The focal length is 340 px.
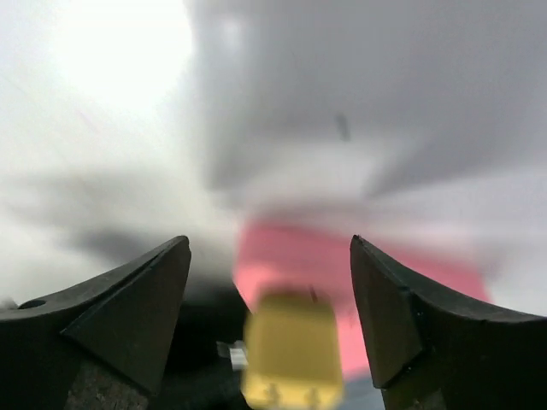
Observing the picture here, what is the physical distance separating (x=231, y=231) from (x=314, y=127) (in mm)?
82

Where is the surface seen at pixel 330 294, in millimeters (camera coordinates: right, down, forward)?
(26, 46, 171)

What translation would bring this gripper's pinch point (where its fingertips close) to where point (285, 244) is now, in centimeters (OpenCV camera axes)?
(0.8, 0.3, 2.7)

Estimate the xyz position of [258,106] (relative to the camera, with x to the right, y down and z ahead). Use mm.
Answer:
(-8, -37, 128)

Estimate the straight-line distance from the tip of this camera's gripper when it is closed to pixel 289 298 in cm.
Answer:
3.7

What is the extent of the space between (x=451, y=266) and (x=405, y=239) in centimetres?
4.2

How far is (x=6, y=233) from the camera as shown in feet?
0.669

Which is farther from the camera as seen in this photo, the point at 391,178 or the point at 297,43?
the point at 391,178

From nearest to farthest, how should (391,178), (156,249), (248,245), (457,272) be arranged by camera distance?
(156,249) → (391,178) → (248,245) → (457,272)

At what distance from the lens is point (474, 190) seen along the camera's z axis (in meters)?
0.153

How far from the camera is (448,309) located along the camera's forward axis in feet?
0.229

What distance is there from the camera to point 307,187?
0.159 m

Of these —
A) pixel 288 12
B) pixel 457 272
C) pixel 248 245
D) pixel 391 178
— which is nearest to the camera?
pixel 288 12

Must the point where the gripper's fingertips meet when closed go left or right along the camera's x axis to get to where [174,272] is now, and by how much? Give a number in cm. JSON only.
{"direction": "left", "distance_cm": 3.5}

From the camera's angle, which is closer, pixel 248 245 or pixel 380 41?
pixel 380 41

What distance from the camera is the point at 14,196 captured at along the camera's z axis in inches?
6.97

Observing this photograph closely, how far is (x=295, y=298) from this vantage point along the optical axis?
170mm

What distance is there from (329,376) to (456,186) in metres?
0.105

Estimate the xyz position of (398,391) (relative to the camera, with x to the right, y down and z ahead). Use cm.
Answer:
(3.1, 4.9, 8.7)

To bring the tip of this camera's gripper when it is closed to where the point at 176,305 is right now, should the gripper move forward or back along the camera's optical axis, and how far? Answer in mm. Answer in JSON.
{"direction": "back", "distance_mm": 18}

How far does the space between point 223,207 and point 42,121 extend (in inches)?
3.41

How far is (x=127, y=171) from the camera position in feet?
0.519

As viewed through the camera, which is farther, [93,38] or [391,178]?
[391,178]

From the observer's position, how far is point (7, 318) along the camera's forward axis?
0.198 ft

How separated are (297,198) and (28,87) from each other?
119mm

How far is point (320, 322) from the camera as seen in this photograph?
0.547ft
